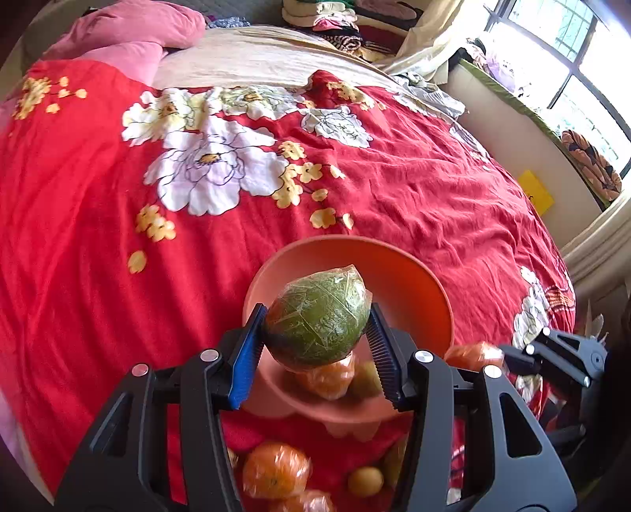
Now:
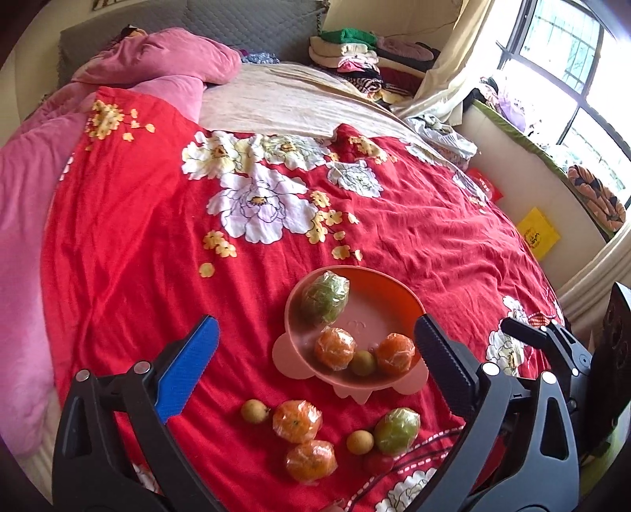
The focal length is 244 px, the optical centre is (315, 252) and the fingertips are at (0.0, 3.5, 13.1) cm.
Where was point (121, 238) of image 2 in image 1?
[44, 233]
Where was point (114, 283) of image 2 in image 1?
[43, 292]
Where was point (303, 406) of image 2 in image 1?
[282, 458]
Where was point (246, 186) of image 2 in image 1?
[196, 144]
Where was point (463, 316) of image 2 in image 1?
[486, 297]
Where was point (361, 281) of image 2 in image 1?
[355, 257]
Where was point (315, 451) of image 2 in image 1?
[307, 510]
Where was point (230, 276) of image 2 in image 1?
[165, 268]
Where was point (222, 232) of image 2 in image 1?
[157, 206]
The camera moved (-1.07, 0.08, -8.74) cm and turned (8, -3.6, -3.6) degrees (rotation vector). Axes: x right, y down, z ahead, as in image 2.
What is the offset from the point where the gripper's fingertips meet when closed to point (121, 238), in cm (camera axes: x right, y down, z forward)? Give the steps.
In image 1: (44, 233)
Lens distortion: too large to triangulate
Depth ≈ 21.8 cm
Right of the camera ≈ -22.7 cm
Down from the camera ≈ -1.6 cm
Offset = (right, down, depth) - fingertips = (-22.7, -1.6, 21.8) - (0.0, 3.5, 13.1) = (-22.7, -5.1, 8.7) cm
Would closing now pinch that exact spot? no
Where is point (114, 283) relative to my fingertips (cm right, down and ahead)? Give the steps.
In image 1: (43, 292)
Lens distortion: too large to triangulate
Depth ≈ 20.3 cm
Right of the camera ≈ -22.7 cm
Down from the camera ≈ 3.5 cm
Offset = (right, down, depth) - fingertips = (-22.7, 3.5, 20.3) - (0.0, 3.5, 13.1) = (-22.7, 0.0, 7.2) cm
Would closing now pinch that exact spot? no
